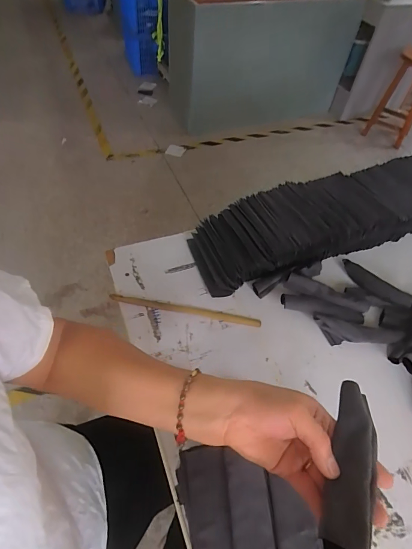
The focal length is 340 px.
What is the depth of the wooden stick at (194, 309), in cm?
59.9
